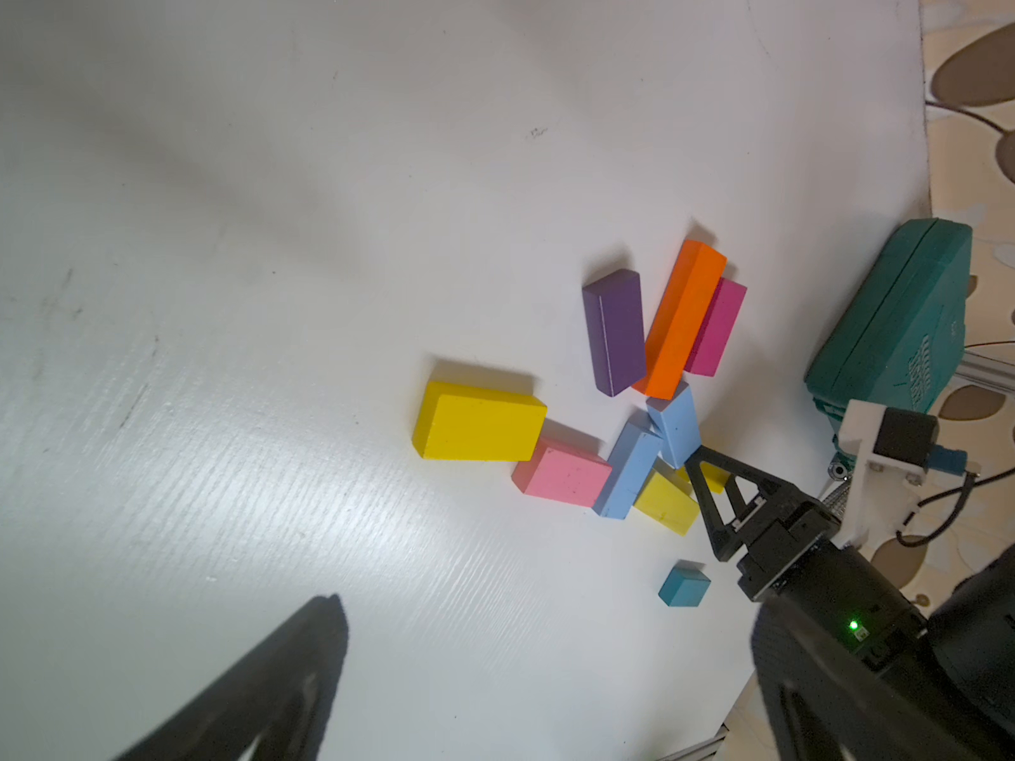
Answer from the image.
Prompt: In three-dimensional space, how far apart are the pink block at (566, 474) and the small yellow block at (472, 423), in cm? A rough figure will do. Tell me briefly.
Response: About 7 cm, straight-line.

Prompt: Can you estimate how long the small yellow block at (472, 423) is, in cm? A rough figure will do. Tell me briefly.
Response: close to 6 cm

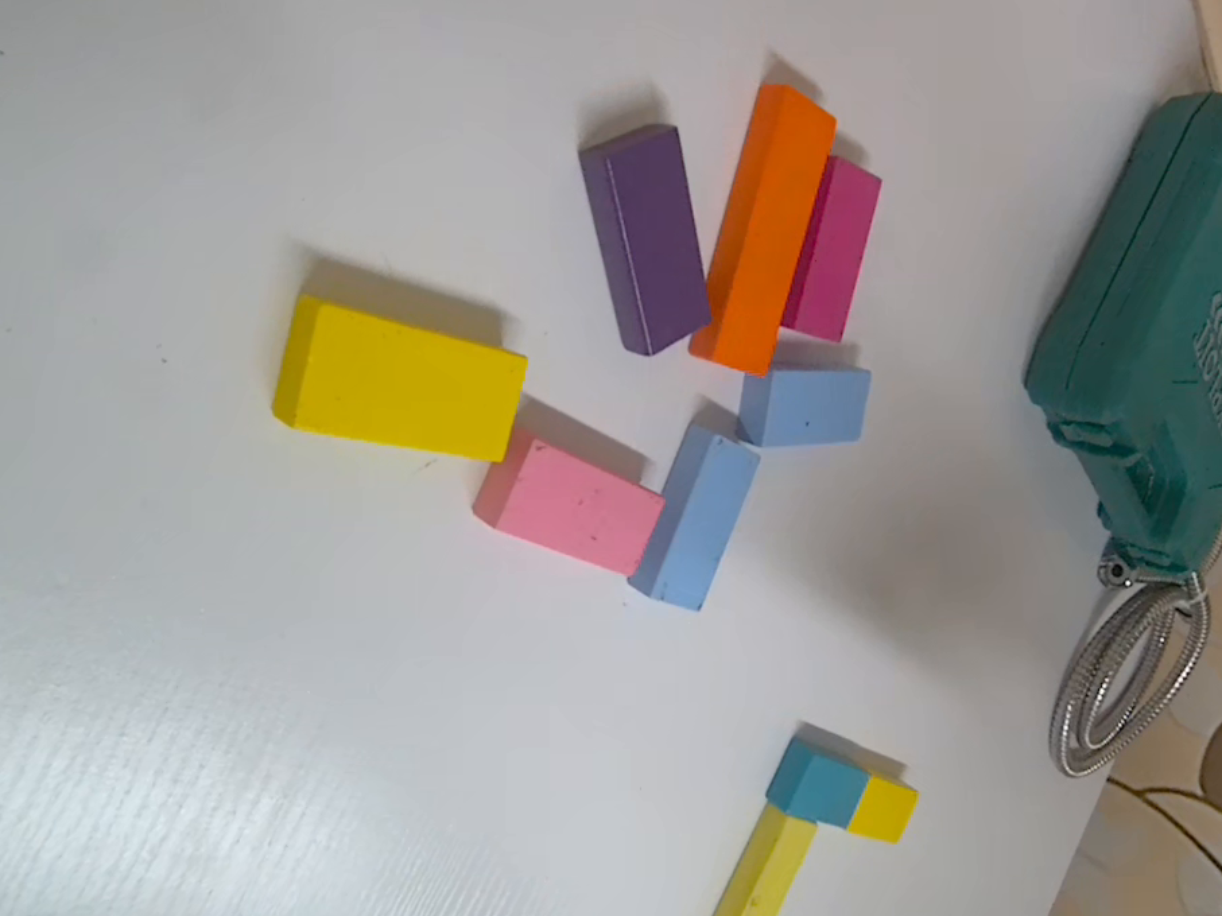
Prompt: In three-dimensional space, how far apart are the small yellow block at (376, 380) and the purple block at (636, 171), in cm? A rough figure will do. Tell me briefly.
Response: About 10 cm, straight-line.

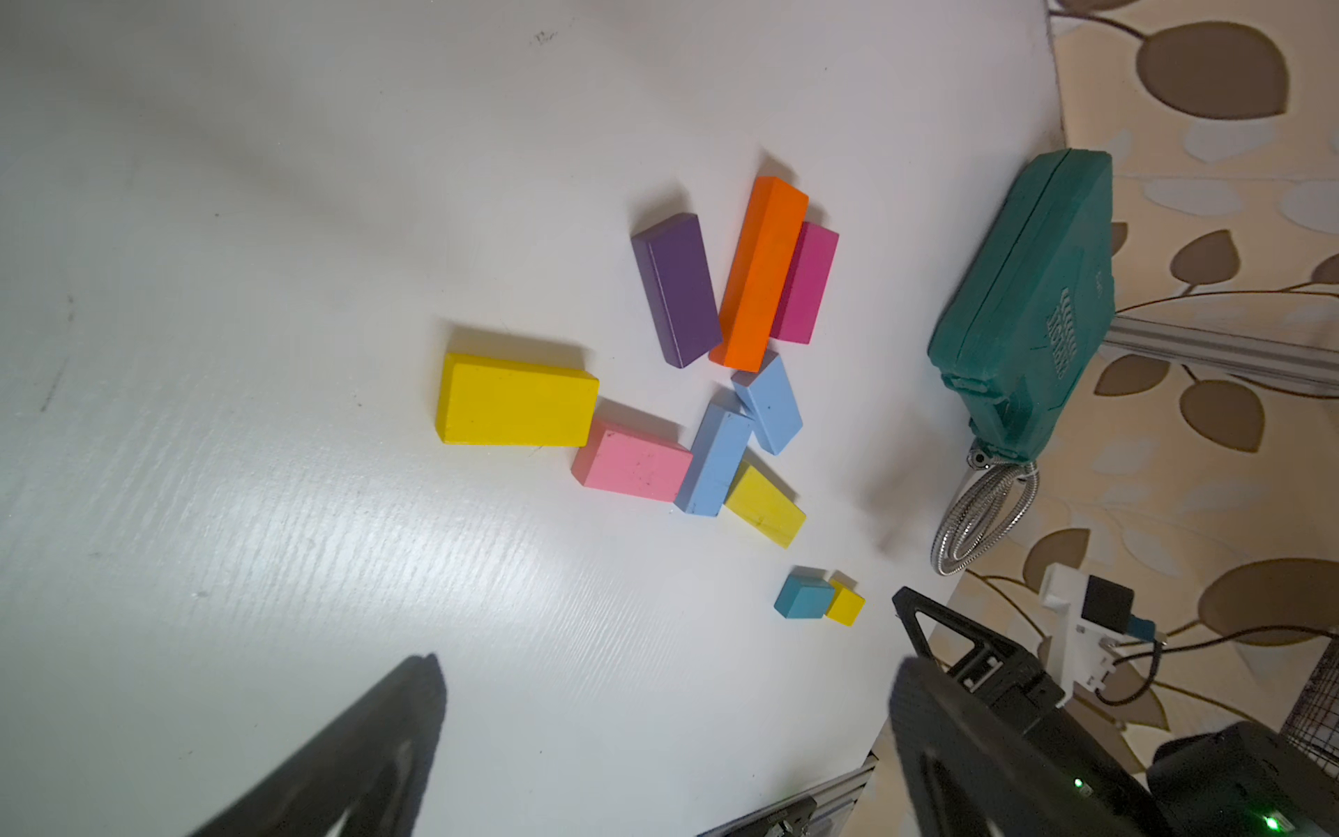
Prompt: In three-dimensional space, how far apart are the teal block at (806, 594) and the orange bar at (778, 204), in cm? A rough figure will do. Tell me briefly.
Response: About 28 cm, straight-line.

